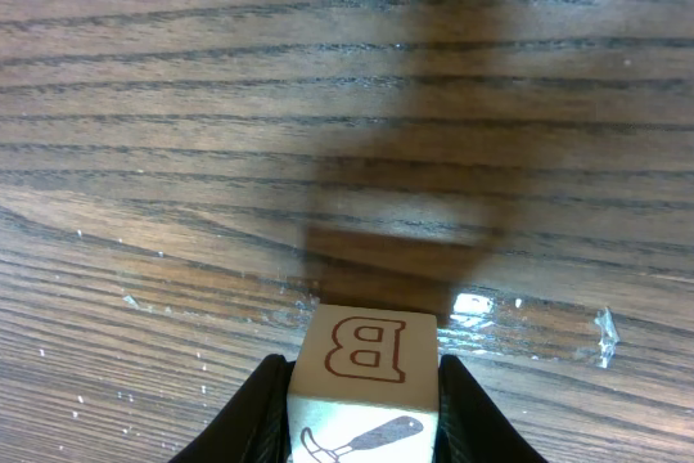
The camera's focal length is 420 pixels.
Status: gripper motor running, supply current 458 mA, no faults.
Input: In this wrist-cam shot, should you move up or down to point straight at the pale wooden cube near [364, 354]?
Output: up
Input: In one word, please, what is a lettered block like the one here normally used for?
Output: Playing
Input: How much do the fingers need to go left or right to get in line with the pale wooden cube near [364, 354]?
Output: right by 0.4 cm
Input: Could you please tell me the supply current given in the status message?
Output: 458 mA
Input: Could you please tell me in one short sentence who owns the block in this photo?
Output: I'm sorry, but the photo doesn't show who owns the block.
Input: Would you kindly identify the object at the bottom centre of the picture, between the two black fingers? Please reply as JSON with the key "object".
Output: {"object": "alphabet block"}
